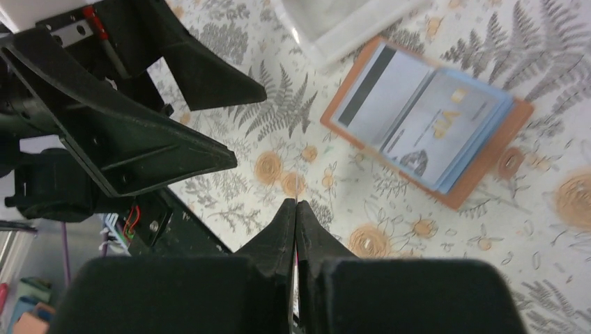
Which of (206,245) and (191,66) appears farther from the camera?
(206,245)

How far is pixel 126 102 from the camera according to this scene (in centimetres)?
16.6

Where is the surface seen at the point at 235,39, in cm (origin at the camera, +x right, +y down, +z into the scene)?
(-8.7, -18.2, 41.5)

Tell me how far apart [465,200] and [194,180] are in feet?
1.10

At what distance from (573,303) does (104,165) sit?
332 mm

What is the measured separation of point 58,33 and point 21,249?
0.74m

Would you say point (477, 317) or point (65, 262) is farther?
point (65, 262)

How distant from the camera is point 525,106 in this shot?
0.24 metres

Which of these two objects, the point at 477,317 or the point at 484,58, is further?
the point at 484,58

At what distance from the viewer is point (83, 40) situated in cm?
19.2

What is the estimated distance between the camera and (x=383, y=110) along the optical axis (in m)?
0.29

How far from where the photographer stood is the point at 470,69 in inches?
10.45

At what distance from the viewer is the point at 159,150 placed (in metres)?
0.18

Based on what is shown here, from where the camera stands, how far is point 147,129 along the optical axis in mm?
174

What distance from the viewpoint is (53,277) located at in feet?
1.90

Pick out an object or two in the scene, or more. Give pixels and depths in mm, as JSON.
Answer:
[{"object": "holder", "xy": [488, 163], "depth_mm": 246}]

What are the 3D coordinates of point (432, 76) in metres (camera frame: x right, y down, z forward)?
(0.120, -0.084, 0.269)

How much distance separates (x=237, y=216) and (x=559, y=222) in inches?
12.31
